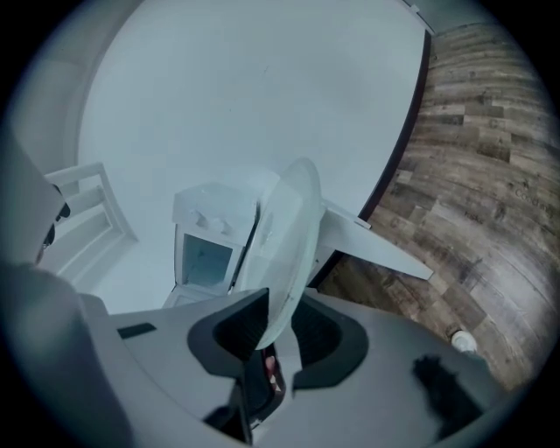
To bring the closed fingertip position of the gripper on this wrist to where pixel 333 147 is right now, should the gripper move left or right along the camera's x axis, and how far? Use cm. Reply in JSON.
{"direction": "right", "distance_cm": 29.2}

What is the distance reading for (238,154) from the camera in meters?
0.598

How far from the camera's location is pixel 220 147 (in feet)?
1.869

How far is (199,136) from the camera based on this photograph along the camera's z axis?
0.528 meters

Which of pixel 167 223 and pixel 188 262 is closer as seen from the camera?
pixel 188 262

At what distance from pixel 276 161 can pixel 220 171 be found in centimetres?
29.9

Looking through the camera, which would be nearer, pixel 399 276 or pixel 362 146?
pixel 399 276

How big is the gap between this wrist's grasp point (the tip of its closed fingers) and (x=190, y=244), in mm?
513

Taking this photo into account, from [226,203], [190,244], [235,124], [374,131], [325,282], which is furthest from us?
[325,282]

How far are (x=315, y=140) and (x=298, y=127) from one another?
0.110m

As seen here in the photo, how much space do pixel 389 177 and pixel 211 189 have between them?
1.101 metres

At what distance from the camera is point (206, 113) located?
48.4cm

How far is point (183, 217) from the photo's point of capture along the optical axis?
33.1 cm

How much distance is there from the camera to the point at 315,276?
110.7 centimetres

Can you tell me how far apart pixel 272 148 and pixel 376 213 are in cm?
82.3

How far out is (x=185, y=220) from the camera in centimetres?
33.7

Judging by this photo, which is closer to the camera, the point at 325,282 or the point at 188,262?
the point at 188,262

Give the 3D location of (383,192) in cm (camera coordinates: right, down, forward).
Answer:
(73.7, -23.2, 80.5)

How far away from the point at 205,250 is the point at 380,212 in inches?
46.14

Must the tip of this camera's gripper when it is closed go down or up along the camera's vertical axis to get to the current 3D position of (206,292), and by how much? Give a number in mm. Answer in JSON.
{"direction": "down", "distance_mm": 256}

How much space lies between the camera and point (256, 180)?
2.182 ft

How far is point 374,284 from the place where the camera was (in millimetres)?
686

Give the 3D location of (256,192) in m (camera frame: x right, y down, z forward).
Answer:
(-0.135, -0.176, 0.690)

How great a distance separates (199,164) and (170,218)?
384 mm

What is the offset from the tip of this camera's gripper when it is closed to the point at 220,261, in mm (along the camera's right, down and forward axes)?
(-362, 164, 625)

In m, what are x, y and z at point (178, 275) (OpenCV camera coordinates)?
(-0.433, 0.210, 0.448)

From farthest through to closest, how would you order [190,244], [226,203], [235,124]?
[235,124] > [190,244] > [226,203]
